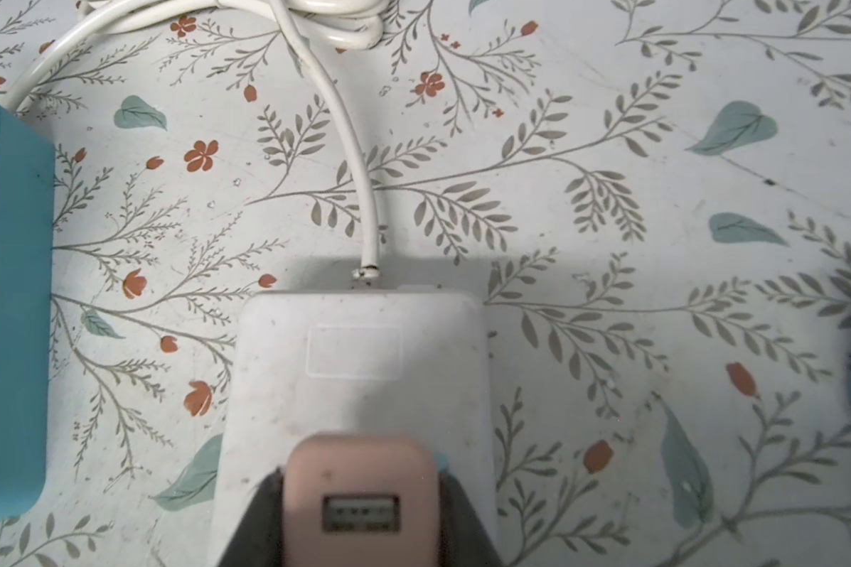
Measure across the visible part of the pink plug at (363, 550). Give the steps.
Physical size ≈ 2.5 cm
Edges: (282, 550), (439, 550)
Size in pixels = 439 − 282 = 157 px
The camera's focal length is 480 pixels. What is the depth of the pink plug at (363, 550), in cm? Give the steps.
Depth = focal length × physical size ÷ size in pixels = 480 × 2.5 ÷ 157 = 7.6 cm
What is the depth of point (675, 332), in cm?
15.7
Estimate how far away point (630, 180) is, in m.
0.179
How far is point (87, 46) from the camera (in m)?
0.263
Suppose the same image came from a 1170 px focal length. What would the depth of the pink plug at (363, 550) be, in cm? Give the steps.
Depth = focal length × physical size ÷ size in pixels = 1170 × 2.5 ÷ 157 = 18.6 cm
